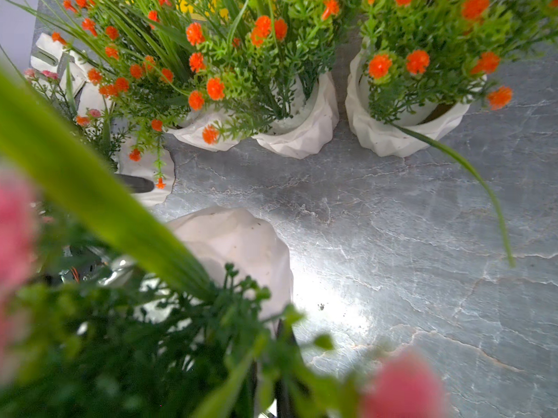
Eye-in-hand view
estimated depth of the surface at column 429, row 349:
9.6 in
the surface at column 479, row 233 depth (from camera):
9.0 in
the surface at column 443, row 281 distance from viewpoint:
9.4 in
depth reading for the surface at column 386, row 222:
9.8 in
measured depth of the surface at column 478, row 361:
9.2 in
